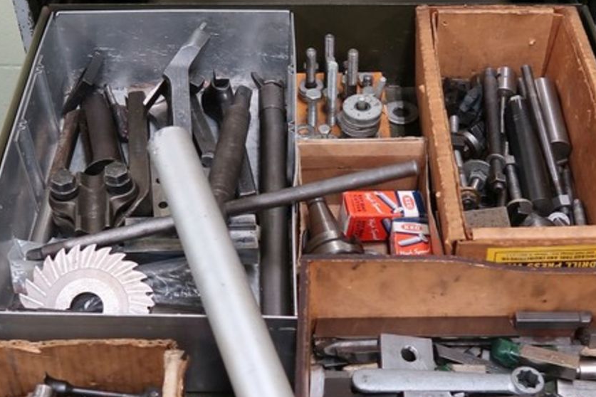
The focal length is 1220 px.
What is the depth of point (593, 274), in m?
0.845
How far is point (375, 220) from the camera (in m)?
0.963
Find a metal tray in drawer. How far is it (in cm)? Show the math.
Pixel: (40, 134)
Endpoints: (31, 339), (184, 8)
Size in pixels = √((184 - 31)² + (339 - 8)²) = 365 px
Actual size ≈ 29.9 cm
Depth = focal length × actual size / size in pixels = 1220 × 29.9 / 365 = 99.9 cm
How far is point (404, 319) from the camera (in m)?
0.886
